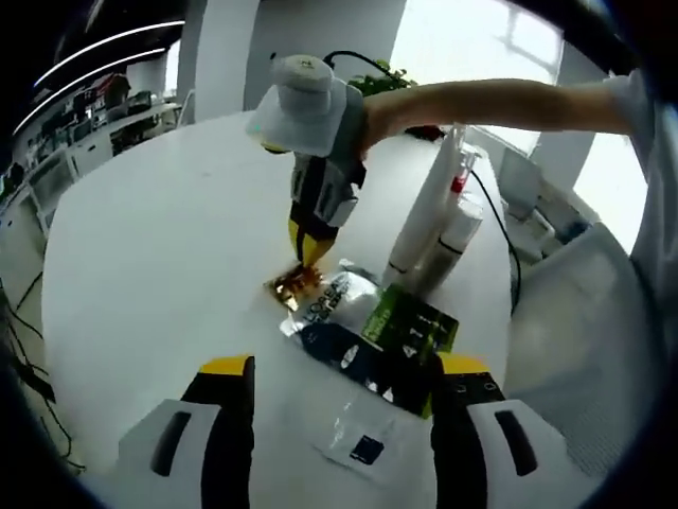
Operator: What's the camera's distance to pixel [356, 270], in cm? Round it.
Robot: roughly 26cm
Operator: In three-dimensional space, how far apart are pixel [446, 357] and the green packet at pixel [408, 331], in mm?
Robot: roughly 122mm
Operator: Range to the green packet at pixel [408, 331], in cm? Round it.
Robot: roughly 21cm
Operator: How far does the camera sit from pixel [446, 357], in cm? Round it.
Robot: roughly 9cm
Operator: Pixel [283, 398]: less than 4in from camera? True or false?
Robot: false
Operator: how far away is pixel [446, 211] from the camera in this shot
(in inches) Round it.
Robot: roughly 7in
